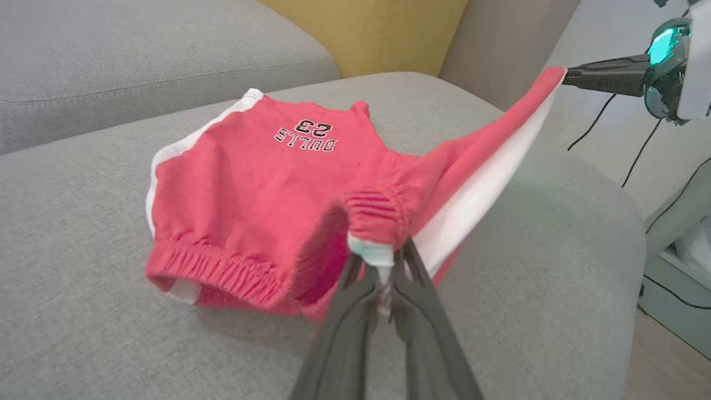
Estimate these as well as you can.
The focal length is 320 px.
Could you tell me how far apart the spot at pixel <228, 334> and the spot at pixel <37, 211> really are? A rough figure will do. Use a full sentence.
The straight-line distance between the spot at pixel <228, 334> and the spot at pixel <37, 211> is 6 in.

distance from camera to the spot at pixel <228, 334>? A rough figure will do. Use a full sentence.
Seen from the camera, the spot at pixel <228, 334> lies at a depth of 7 in.

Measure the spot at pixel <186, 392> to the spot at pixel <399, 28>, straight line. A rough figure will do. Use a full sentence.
Between the spot at pixel <186, 392> and the spot at pixel <399, 28>, the distance is 28 in.

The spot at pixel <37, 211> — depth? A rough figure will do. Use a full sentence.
The distance from the camera to the spot at pixel <37, 211> is 9 in.

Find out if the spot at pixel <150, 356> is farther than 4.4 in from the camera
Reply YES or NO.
YES.

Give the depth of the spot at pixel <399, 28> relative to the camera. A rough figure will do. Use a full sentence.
In camera coordinates, the spot at pixel <399, 28> has a depth of 26 in.

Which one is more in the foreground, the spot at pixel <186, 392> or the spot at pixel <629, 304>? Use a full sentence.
Depth-wise, of the spot at pixel <186, 392> and the spot at pixel <629, 304>, the nearer is the spot at pixel <186, 392>.

